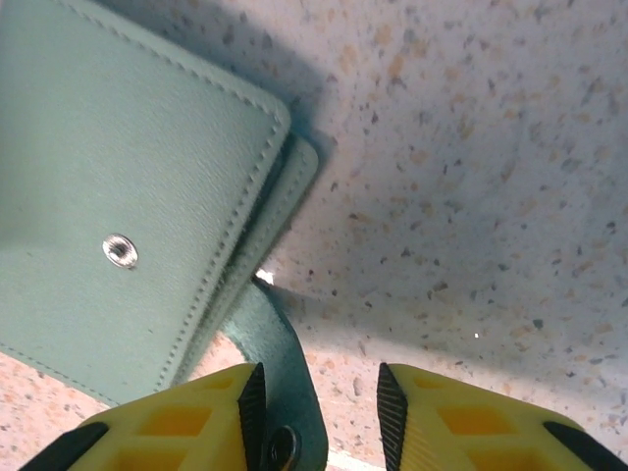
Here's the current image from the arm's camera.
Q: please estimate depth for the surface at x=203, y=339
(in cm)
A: 10.7
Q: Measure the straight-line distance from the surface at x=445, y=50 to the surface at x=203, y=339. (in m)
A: 0.095
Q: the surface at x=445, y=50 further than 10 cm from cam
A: no
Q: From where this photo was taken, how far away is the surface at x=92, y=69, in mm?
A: 84
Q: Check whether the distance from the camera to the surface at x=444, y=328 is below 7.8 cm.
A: no
